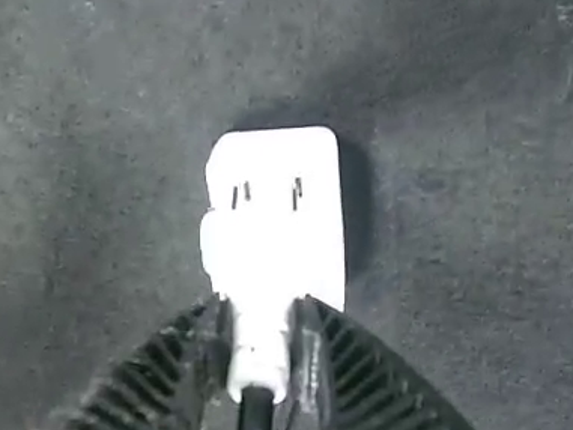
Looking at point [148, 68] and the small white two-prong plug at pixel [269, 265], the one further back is point [148, 68].
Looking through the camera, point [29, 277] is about 194 mm away.
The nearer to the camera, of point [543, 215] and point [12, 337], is point [543, 215].
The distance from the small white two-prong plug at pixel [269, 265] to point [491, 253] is 70 mm.
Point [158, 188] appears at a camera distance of 178 mm.
